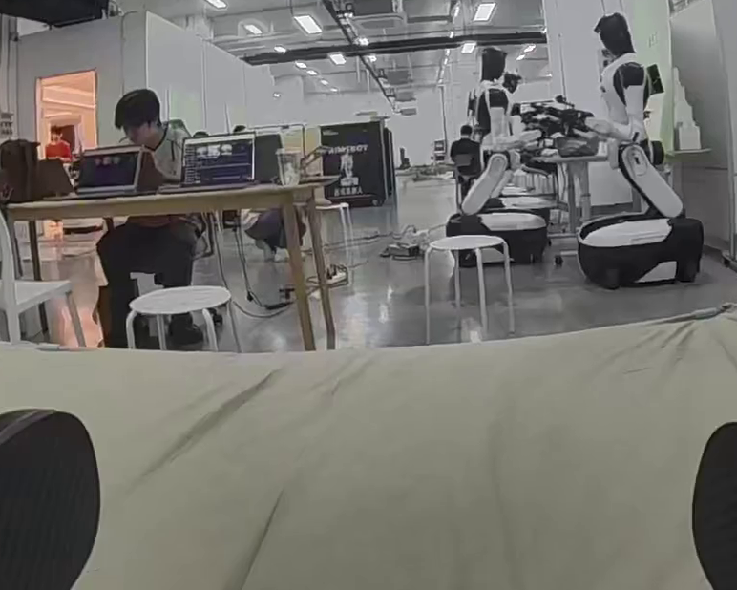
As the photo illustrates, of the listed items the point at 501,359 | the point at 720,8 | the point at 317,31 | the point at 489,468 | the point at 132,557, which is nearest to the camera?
the point at 132,557

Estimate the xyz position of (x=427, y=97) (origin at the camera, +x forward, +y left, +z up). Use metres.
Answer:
(7.401, -0.841, 2.814)

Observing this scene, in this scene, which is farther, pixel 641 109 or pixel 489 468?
pixel 641 109

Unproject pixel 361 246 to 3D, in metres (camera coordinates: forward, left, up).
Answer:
(4.969, 0.066, 0.437)

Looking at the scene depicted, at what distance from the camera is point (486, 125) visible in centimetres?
356.4

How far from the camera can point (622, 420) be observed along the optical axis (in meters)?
0.622

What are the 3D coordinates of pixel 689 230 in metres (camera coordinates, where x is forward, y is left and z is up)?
(2.599, -1.731, 0.275)

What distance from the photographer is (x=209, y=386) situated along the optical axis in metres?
0.856

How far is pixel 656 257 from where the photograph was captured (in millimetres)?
2648

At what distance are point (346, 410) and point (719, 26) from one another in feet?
9.977

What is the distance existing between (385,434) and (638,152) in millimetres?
2672

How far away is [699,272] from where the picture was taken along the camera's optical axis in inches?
111.48

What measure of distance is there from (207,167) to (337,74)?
617.4cm

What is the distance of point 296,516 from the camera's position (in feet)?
1.706

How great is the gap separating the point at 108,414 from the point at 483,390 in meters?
0.544

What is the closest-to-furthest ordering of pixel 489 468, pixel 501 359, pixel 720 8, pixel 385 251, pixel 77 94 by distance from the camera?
1. pixel 489 468
2. pixel 501 359
3. pixel 720 8
4. pixel 385 251
5. pixel 77 94

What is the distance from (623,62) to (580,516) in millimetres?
2773

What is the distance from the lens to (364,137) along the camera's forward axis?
7.256 metres

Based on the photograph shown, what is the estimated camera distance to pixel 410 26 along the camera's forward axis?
7585 millimetres

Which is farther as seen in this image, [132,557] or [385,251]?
[385,251]

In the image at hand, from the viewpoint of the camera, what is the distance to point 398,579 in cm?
42.5

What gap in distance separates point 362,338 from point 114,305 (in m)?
1.227

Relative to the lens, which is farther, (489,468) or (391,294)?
(391,294)
